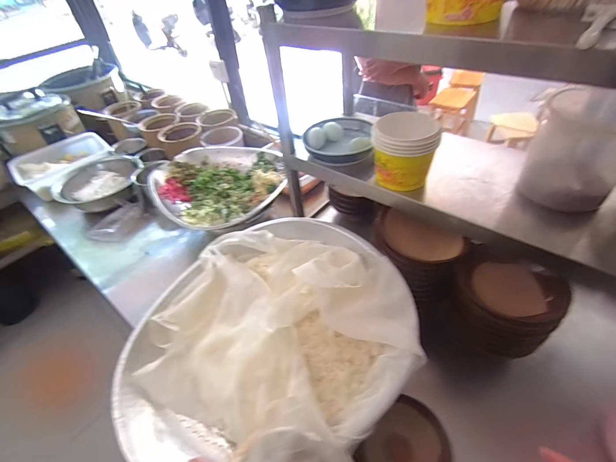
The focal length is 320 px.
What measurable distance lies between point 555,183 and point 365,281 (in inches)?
15.05

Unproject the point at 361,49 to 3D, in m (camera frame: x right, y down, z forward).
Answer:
(0.138, -0.469, 0.829)

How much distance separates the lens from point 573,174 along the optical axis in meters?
0.560

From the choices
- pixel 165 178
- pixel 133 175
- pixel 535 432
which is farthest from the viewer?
pixel 133 175

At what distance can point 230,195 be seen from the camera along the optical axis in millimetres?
1055

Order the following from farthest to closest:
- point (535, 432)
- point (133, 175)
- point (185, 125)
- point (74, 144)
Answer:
point (74, 144), point (185, 125), point (133, 175), point (535, 432)

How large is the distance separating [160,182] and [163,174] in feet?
0.100

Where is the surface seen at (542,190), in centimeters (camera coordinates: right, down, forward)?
(43.1, -7.4, 58.9)

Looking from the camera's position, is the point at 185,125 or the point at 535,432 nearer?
the point at 535,432

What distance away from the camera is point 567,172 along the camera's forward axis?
0.560 meters

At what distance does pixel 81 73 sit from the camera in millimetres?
1922

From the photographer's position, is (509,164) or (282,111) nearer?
(509,164)

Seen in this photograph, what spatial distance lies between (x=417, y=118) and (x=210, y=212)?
593mm

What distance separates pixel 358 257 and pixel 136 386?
0.490 meters

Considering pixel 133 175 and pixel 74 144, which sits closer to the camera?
pixel 133 175

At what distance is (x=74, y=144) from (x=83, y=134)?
0.065 meters

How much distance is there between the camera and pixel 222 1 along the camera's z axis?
1.228 m

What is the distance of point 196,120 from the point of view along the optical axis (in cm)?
138.2

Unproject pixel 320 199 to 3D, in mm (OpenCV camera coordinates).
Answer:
(44, -109, 1127)

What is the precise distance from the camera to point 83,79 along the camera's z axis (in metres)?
1.922

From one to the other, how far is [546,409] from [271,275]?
24.34 inches

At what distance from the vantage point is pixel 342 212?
1.056 meters

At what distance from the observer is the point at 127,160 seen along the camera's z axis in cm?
135.0
